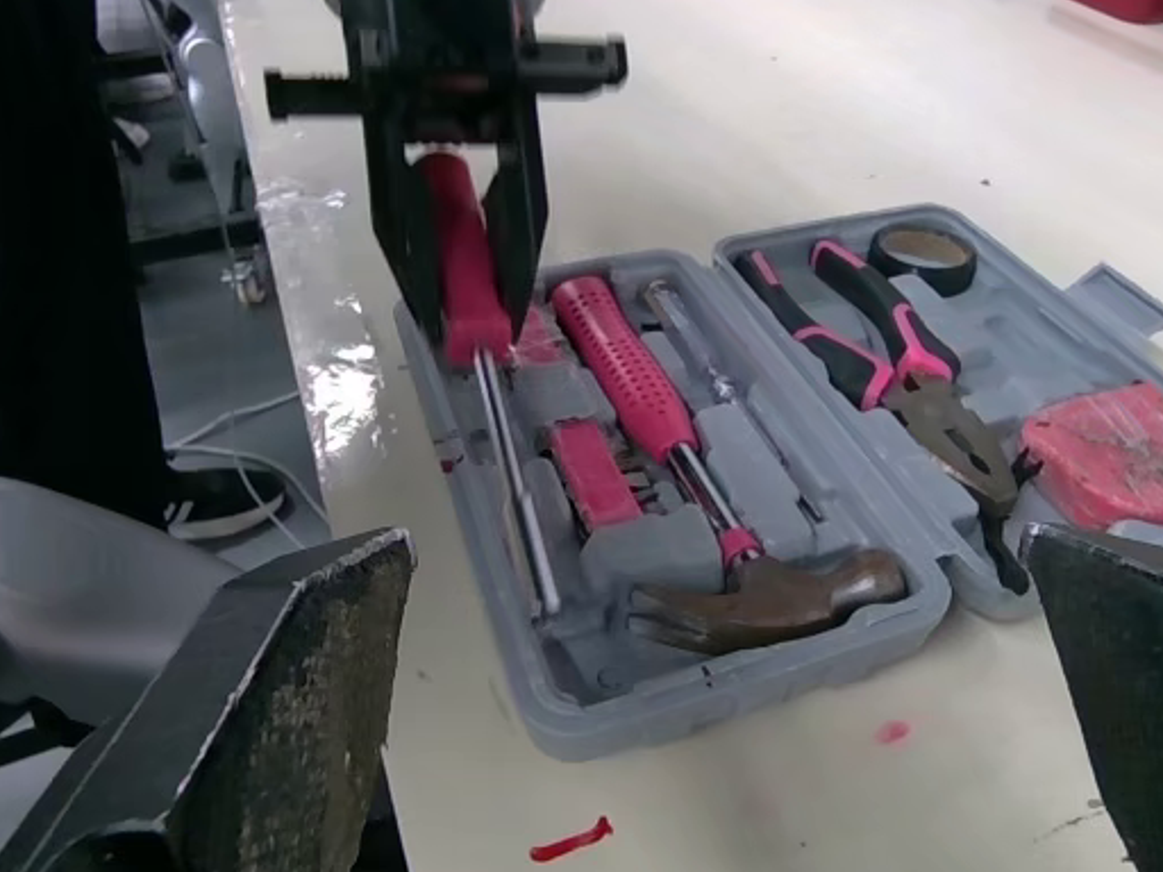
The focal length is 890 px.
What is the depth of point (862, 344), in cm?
32.7
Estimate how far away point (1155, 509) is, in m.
0.257
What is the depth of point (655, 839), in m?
0.212
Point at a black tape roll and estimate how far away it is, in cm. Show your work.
Position in the image: (930, 253)
Edges: (873, 238), (973, 274)
Size in the image = √((973 - 873)² + (274 - 238)²) = 106 px
Actual size ≈ 4.3 cm
Distance from the camera = focal length × actual size / size in the image = 890 × 4.3 / 106 = 36.1 cm
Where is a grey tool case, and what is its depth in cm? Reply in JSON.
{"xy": [823, 478], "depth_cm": 27.0}
